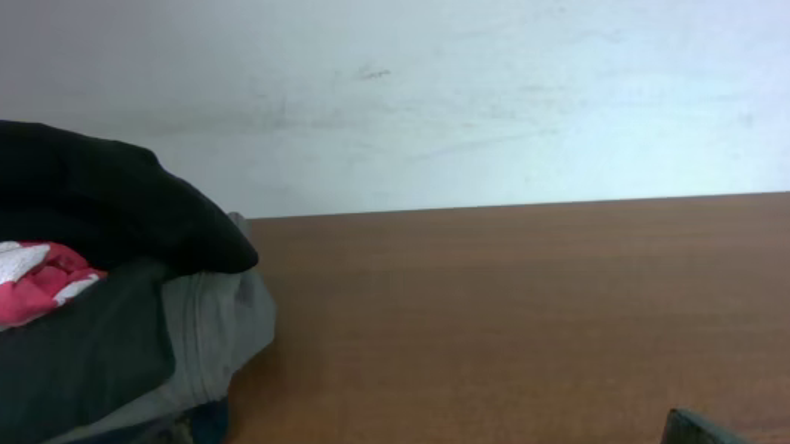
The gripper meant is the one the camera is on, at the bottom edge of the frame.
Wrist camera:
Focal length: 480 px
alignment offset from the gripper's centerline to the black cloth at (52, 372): 187 millimeters to the left / 78 millimeters down
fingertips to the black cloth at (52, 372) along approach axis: 117 millimeters
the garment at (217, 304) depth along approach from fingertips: 206 millimeters
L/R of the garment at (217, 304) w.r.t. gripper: left
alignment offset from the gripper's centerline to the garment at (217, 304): 143 millimeters to the left / 91 millimeters down
